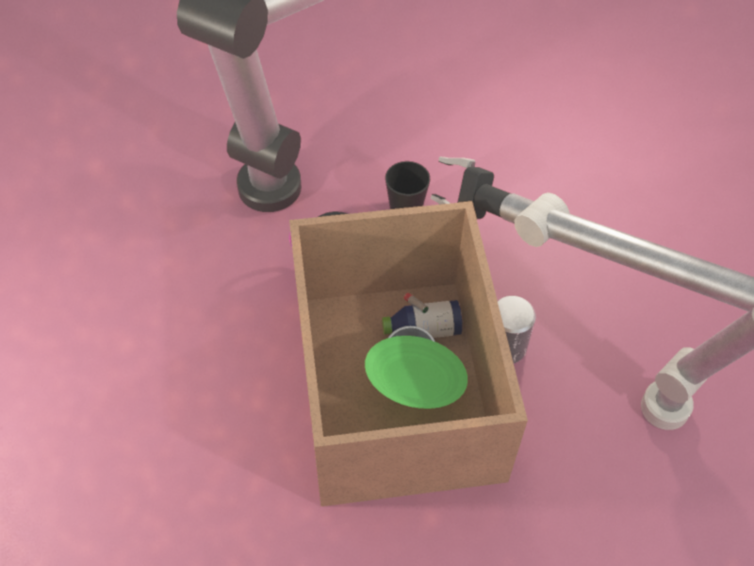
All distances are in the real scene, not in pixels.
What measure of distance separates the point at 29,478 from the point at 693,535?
1.044 metres

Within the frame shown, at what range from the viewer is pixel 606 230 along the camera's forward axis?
1.405 meters

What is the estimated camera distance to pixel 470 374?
161.1 centimetres

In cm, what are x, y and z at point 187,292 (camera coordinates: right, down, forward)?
(-34.3, 1.8, 170.3)

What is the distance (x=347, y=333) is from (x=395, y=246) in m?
0.181

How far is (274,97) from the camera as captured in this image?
1986 millimetres

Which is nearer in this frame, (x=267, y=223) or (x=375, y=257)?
(x=375, y=257)

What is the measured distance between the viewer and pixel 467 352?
5.364 ft

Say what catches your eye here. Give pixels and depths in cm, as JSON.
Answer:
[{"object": "bottle", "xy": [431, 321], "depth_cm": 160.5}]

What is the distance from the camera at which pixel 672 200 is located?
6.027 feet

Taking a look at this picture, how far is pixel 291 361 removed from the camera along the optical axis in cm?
162.4

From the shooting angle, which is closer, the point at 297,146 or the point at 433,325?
the point at 433,325

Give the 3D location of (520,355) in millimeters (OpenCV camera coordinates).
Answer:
(245, 123, 1607)

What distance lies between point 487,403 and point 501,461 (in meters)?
0.126

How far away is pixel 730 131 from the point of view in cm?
194.3

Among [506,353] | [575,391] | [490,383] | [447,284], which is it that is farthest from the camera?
[447,284]

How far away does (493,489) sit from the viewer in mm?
1496

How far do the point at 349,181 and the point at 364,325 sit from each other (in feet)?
1.107
